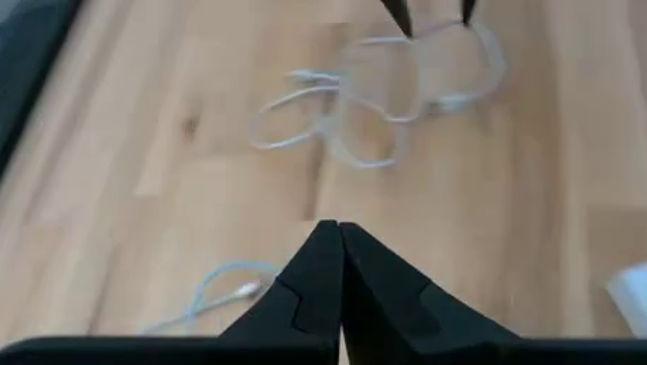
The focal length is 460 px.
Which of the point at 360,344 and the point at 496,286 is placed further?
the point at 496,286

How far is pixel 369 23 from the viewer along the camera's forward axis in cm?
43.1

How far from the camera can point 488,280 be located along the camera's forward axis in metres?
0.310

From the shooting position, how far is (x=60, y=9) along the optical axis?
1.860 ft

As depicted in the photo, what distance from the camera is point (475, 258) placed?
1.044 ft

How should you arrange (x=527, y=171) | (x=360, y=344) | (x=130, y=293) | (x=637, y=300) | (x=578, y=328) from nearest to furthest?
(x=360, y=344) → (x=637, y=300) → (x=578, y=328) → (x=527, y=171) → (x=130, y=293)

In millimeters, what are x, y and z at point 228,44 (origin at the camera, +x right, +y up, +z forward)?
(-101, 145, 472)

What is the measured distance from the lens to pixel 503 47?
38.0 cm

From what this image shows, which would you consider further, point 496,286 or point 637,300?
point 496,286

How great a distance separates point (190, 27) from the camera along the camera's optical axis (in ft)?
1.638

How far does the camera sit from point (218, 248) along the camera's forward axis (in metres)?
0.373

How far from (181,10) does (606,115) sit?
43.7cm

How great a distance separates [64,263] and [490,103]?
0.395 metres

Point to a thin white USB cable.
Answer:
[399, 119]

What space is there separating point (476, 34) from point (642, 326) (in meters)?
0.246

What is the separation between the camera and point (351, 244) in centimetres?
9.4

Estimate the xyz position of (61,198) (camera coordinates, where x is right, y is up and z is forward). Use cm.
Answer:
(-26.3, -1.6, 44.3)

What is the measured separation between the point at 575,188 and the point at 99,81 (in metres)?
0.481
